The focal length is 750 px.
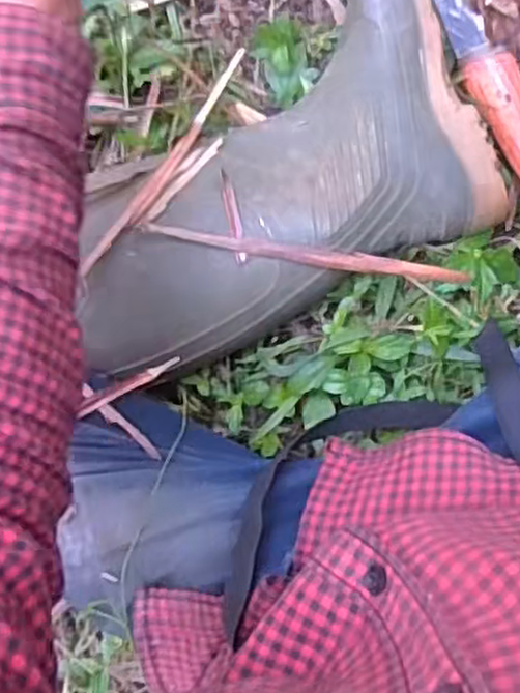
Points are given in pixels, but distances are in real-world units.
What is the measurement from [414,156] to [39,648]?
0.372 m

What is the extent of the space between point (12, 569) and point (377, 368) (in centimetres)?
30.3

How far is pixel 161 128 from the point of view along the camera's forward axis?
58.3 centimetres

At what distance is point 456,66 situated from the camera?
1.803 feet

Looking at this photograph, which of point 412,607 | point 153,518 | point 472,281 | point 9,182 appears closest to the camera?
point 412,607

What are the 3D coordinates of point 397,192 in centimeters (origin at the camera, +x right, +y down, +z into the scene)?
(9.7, -10.8, 51.1)

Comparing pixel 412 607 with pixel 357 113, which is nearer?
pixel 412 607

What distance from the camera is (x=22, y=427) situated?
1.141 ft

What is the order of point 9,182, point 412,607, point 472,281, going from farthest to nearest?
point 472,281 → point 9,182 → point 412,607

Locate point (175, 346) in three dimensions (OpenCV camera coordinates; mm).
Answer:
(-55, -1, 528)

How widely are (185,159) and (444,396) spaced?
0.251 meters

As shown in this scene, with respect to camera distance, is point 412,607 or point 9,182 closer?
point 412,607

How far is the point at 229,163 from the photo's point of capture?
1.758 feet

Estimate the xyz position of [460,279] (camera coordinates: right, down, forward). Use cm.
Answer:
(14.6, -4.9, 52.8)

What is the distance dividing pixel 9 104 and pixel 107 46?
0.251 m

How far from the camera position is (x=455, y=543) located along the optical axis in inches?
11.50

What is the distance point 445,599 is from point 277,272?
0.948 ft

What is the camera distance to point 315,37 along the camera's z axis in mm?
589

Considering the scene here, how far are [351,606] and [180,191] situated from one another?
12.69 inches

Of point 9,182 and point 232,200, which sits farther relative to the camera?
point 232,200

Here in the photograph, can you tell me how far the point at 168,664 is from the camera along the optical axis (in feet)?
1.609

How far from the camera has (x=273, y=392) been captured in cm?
56.7

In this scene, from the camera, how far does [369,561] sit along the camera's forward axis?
0.308 metres
